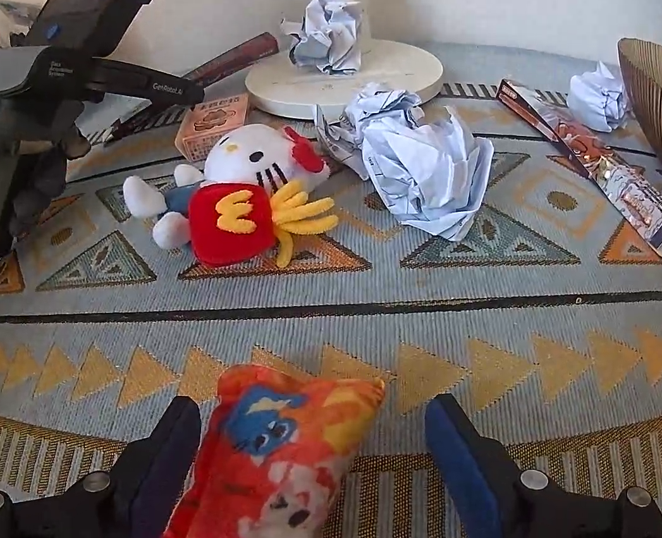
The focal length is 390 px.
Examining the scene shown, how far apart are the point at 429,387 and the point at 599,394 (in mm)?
68

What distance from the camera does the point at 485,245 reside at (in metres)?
0.17

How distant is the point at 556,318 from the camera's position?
0.456ft

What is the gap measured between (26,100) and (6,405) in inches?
6.05

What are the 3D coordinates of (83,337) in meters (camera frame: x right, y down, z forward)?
(-0.115, 0.030, 0.153)

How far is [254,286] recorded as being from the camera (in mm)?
164

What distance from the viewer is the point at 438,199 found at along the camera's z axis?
14.7 centimetres

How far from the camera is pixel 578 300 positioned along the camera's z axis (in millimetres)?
143

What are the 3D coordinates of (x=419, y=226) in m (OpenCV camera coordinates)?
(0.039, -0.019, 0.169)

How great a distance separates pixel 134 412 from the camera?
5.04 inches

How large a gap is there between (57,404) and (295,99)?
0.750 feet

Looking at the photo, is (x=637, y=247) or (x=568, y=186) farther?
(x=568, y=186)

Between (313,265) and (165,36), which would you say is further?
(165,36)

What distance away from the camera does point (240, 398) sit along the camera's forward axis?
0.11 metres

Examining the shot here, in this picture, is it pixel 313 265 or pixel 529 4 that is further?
pixel 529 4

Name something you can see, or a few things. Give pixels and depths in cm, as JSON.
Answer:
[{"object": "patterned mat", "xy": [494, 308], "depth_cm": 14.5}, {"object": "long printed wrapper", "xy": [602, 163], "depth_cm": 18.4}, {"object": "larger crumpled sheet", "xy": [425, 163], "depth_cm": 13.9}, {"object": "red-and-orange snack pouch", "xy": [267, 504], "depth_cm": 8.1}]

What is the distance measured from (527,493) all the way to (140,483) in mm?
82

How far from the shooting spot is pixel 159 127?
28.6 centimetres
